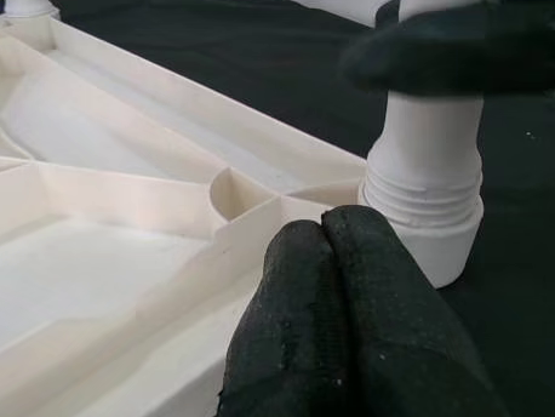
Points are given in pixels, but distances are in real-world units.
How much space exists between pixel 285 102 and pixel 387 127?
0.725 feet

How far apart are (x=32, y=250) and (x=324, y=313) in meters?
0.209

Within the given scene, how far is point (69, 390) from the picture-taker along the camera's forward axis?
164 millimetres

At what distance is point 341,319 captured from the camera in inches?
2.59

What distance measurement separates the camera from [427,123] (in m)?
0.187

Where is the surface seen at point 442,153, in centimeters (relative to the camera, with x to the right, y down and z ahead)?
(6.6, -2.2, 19.3)

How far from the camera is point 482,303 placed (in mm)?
223

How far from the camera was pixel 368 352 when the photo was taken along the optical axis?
0.062 metres

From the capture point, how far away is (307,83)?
0.464m

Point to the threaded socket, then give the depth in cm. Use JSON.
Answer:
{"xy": [427, 205], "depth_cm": 20.5}

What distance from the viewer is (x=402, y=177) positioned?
203 millimetres

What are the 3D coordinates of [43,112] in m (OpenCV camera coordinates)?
(-0.170, -0.070, 0.358)

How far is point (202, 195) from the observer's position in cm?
22.7

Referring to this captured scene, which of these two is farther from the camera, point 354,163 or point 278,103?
point 278,103

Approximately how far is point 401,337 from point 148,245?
0.189 m

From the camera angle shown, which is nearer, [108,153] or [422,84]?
[422,84]

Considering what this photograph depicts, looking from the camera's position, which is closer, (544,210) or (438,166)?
(438,166)

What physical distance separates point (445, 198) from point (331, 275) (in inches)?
5.76
